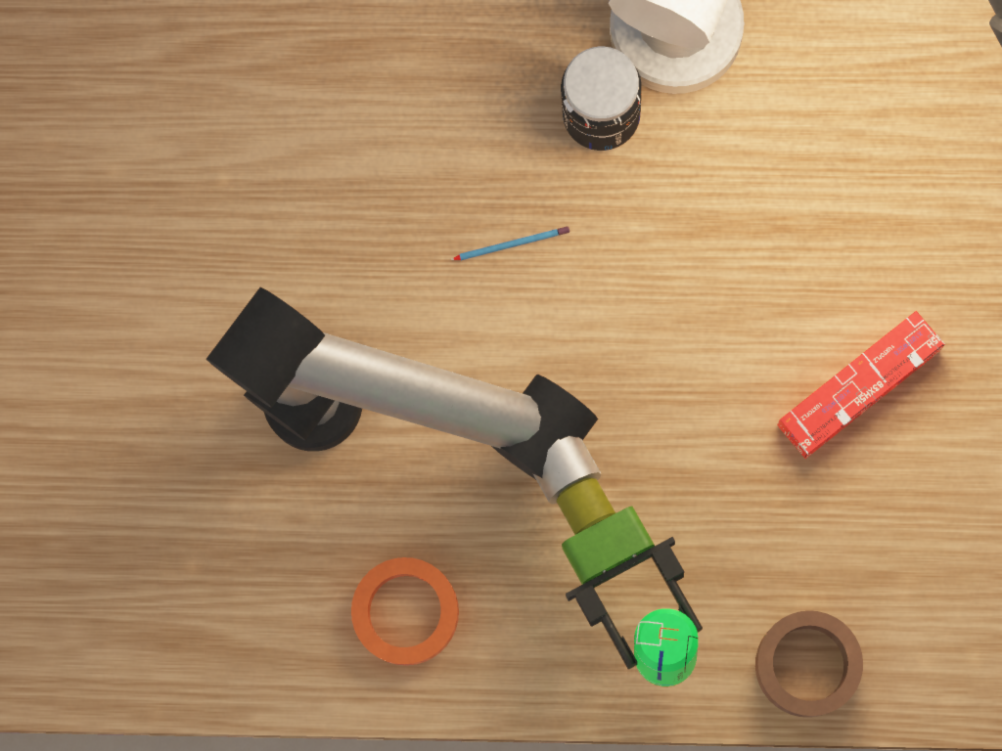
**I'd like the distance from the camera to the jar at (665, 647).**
Roughly 231 centimeters.

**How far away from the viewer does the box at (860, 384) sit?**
Its depth is about 247 centimeters.

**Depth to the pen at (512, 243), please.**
The camera is 255 centimeters from the pen at (512, 243).

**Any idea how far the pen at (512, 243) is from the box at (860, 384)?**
That's roughly 40 centimeters.

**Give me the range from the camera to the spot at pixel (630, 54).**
The spot at pixel (630, 54) sits about 255 centimeters away.

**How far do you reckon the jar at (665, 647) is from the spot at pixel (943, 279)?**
53 centimeters or so.

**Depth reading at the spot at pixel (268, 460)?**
252 centimeters.

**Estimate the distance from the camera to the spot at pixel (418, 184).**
257 centimeters or so.

